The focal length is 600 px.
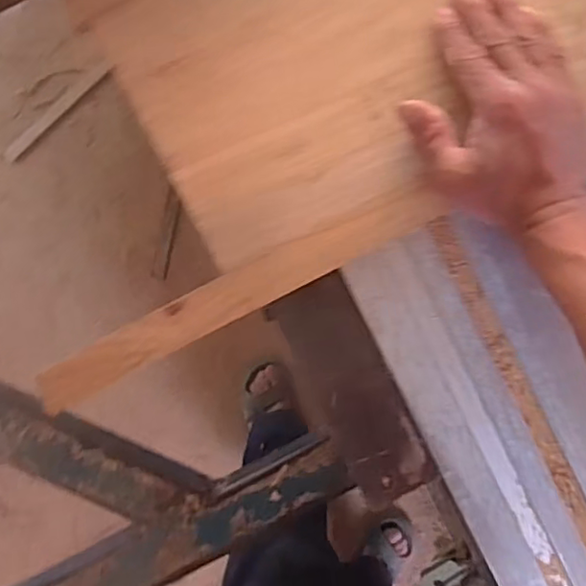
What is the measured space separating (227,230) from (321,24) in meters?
0.158

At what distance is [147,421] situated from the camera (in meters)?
1.322

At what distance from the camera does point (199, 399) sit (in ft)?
4.211

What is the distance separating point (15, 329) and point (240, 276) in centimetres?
98.9

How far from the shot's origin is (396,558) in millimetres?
1299

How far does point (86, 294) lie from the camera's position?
125.2 cm

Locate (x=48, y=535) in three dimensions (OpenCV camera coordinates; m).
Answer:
(-0.515, 0.504, 1.286)

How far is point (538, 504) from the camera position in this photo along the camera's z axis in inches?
18.21

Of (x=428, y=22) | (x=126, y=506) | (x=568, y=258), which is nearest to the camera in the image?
(x=568, y=258)

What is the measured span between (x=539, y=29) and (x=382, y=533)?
45.38 inches

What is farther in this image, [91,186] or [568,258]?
[91,186]

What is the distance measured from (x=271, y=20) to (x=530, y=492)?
391 millimetres

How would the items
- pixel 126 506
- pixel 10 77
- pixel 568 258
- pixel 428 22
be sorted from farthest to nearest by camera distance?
pixel 10 77 → pixel 126 506 → pixel 428 22 → pixel 568 258

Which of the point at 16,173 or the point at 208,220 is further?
the point at 16,173

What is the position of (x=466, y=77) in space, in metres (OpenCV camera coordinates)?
(0.114, -0.143, 0.384)

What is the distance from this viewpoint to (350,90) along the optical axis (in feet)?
1.336

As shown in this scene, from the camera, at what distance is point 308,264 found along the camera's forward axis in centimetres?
42.1

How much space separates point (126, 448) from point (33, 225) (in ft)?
2.957

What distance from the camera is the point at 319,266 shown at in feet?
1.390

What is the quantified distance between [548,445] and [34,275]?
1087 millimetres

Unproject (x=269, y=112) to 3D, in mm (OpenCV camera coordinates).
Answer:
(-17, -125, 399)

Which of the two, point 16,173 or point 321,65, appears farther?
point 16,173

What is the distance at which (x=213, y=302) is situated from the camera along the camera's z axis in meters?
0.419
